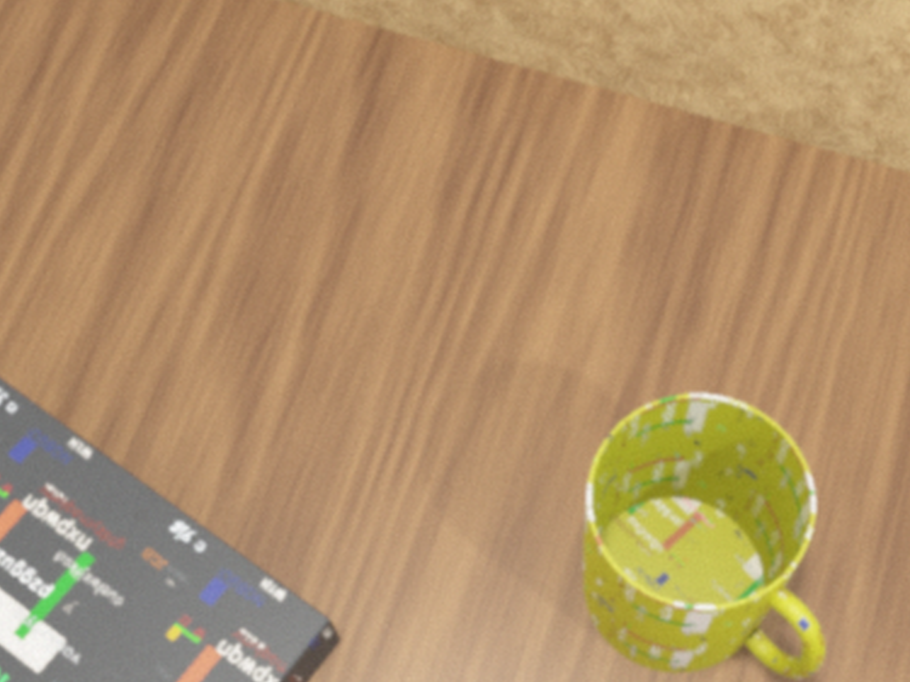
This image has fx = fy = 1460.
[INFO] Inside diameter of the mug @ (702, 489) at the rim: 0.10 m
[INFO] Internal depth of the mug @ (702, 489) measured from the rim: 0.13 m
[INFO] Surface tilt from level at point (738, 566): 0 degrees
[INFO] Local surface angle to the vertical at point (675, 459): 1 degree
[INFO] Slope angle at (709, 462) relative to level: 89 degrees
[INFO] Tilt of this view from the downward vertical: 26 degrees
